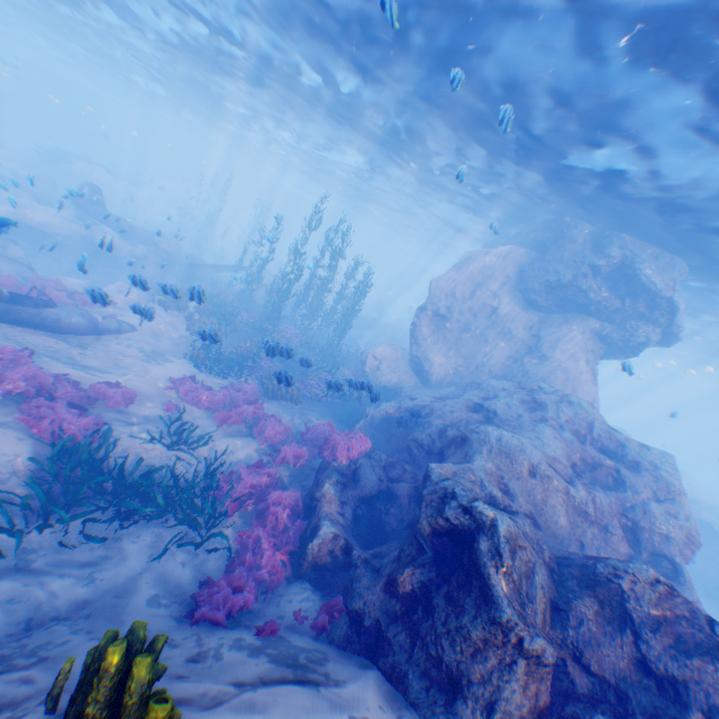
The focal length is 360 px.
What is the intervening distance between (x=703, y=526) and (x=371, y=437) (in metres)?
22.9

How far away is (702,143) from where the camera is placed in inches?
356

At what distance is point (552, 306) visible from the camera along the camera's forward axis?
1728 centimetres

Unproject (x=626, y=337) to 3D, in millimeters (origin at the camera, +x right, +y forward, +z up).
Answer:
(12153, 16375, 998)

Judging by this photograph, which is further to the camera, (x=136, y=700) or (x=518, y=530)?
(x=518, y=530)

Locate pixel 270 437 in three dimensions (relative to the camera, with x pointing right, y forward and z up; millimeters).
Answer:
(-2686, 10812, -2348)

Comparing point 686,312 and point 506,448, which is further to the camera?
point 686,312

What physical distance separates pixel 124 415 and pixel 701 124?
1624 cm

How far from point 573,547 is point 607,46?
35.3 ft

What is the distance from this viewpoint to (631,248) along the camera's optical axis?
15.8 metres

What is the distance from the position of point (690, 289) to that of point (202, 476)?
79.6ft

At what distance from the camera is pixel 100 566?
20.2 ft

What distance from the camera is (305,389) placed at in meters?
15.1

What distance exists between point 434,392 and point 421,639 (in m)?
10.4

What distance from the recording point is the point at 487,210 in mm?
22438

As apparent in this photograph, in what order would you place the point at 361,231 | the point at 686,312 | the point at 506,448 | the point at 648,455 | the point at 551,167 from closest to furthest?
the point at 506,448
the point at 648,455
the point at 551,167
the point at 686,312
the point at 361,231

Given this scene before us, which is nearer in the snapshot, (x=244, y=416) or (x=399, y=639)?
(x=399, y=639)

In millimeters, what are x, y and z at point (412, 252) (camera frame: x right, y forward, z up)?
(9964, 67125, 20033)

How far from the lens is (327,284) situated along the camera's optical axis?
19.6 m

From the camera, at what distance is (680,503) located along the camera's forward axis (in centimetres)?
960

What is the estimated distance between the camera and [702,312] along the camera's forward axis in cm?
2142

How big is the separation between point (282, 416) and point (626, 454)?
11.0 m

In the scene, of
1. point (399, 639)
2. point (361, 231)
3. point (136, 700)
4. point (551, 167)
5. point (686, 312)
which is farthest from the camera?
point (361, 231)
